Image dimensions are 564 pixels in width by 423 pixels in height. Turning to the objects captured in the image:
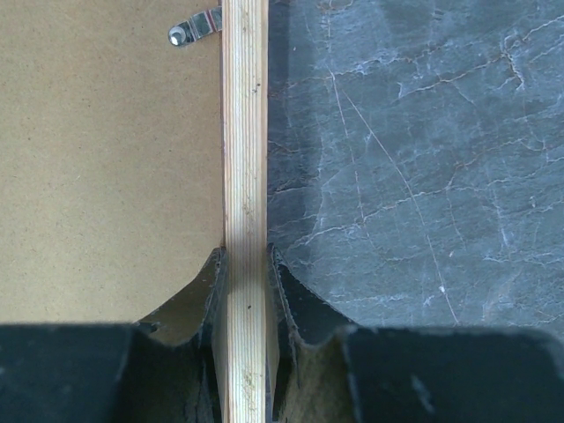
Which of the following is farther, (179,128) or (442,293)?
(442,293)

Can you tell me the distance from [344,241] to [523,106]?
90 mm

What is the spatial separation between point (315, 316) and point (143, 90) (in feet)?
0.357

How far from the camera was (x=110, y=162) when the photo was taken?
14.6cm

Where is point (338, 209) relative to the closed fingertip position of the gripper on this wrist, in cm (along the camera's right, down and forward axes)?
(3.7, -1.8, 1.5)

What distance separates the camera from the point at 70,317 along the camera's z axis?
159 mm

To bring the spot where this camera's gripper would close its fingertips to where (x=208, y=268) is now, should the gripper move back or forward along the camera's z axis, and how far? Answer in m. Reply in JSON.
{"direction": "back", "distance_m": 0.033}

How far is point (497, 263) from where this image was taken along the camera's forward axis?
0.579 ft

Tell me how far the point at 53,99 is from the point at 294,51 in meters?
0.094

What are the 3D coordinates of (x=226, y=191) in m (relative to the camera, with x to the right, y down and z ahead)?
(-0.021, -0.007, 0.143)

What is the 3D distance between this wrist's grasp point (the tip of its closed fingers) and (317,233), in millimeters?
34

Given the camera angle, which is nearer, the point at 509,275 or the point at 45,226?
the point at 45,226

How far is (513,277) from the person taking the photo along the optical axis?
0.179 m

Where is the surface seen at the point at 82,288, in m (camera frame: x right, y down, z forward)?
(-0.086, 0.033, 0.156)

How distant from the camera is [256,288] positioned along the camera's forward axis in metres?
0.154

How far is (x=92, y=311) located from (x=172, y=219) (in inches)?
2.17

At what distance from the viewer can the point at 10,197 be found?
0.145 metres

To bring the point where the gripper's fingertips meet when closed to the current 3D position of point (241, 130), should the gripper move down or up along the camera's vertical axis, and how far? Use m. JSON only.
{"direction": "up", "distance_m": 0.047}

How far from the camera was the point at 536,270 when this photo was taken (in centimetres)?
17.9

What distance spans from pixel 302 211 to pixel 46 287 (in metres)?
0.115

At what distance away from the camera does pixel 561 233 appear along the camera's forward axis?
0.176m

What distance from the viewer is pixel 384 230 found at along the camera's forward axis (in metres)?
0.167

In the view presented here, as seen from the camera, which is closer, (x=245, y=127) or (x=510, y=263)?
(x=245, y=127)

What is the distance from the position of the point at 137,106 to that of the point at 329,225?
0.091 metres

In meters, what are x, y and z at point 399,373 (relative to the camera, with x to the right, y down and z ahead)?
(0.010, 0.013, 0.032)
